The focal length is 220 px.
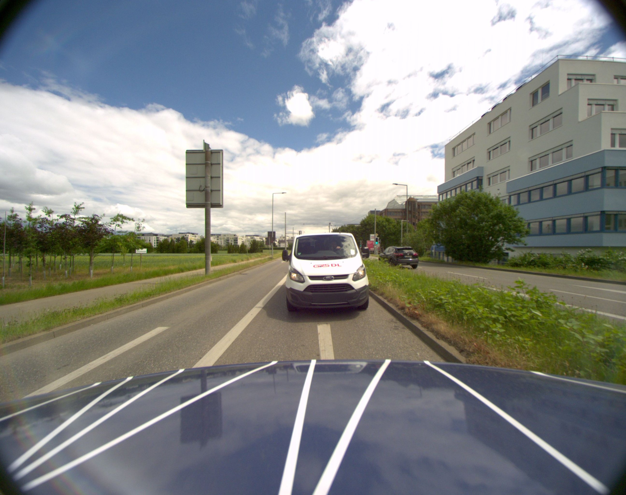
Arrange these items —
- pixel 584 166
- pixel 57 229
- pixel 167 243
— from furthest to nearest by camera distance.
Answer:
pixel 167 243 → pixel 584 166 → pixel 57 229

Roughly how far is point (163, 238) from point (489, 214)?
271 ft

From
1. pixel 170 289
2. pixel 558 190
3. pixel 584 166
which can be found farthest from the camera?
pixel 558 190

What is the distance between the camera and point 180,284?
9.25 m

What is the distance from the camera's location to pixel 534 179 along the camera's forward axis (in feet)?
78.3

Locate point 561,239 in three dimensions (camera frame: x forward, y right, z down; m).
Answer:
(21.26, 23.88, -0.98)

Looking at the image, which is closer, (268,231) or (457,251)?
(457,251)

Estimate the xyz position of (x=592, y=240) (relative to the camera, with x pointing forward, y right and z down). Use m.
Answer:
(18.91, 23.91, -0.84)

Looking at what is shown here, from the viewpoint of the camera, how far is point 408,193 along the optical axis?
2882 centimetres

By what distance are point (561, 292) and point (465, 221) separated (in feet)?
33.9

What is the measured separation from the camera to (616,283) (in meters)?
8.48

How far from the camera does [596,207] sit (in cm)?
1861

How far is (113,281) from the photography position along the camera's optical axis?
45.5ft

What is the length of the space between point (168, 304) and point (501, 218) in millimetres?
19828

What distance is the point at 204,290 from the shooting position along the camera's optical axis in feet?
30.2

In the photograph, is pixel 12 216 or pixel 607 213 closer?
pixel 607 213

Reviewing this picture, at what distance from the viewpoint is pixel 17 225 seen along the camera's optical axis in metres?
19.6

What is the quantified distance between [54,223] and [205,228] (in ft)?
59.2

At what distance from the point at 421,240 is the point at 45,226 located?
115ft

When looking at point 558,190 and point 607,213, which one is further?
point 558,190

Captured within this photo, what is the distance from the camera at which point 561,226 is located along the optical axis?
72.2 feet

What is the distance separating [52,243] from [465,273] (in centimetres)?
2994

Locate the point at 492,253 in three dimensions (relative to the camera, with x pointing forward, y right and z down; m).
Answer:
(17.36, 14.08, 0.29)
